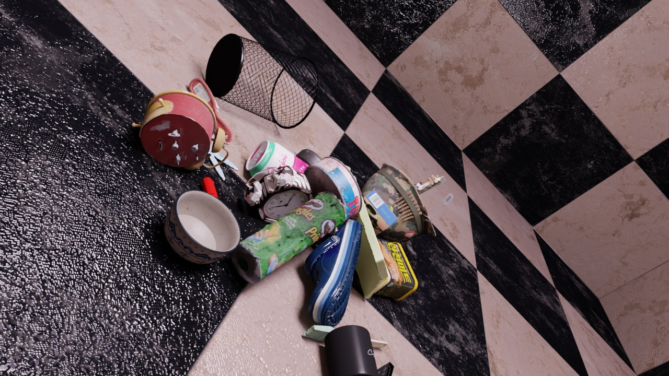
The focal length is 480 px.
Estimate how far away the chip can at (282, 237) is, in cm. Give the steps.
Opposite edges: (235, 269), (340, 201)
Real size across the view ~ 21.5 cm
Size in pixels = sqrt((340 - 235)**2 + (269 - 201)**2) = 125 px
Depth = focal length * real size / size in pixels = 480 * 21.5 / 125 = 82.6 cm
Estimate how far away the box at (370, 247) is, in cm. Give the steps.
Opposite edges: (361, 199), (387, 283)
Real size across the view ~ 18.8 cm
Size in pixels = sqrt((387 - 361)**2 + (283 - 199)**2) = 88 px
Depth = focal length * real size / size in pixels = 480 * 18.8 / 88 = 102.5 cm
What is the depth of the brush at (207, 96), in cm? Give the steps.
Opposite edges: (191, 80), (233, 137)
Real size across the view ~ 15.0 cm
Size in pixels = sqrt((233 - 191)**2 + (137 - 80)**2) = 71 px
Depth = focal length * real size / size in pixels = 480 * 15.0 / 71 = 101.4 cm
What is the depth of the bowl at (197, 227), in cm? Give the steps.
Opposite edges: (164, 227), (239, 227)
Real size across the view ~ 11.5 cm
Size in pixels = 239 - 164 = 75 px
Depth = focal length * real size / size in pixels = 480 * 11.5 / 75 = 73.6 cm
